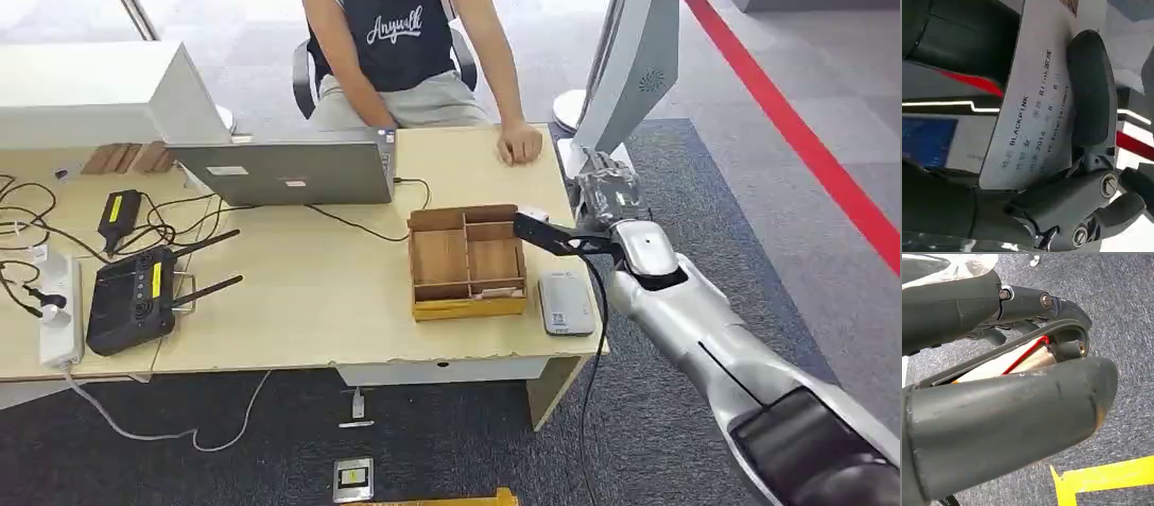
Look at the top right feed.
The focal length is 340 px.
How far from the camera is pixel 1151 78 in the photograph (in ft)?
4.030

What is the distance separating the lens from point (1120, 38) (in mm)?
2239

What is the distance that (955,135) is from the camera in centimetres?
528.2

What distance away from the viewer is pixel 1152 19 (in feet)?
6.122
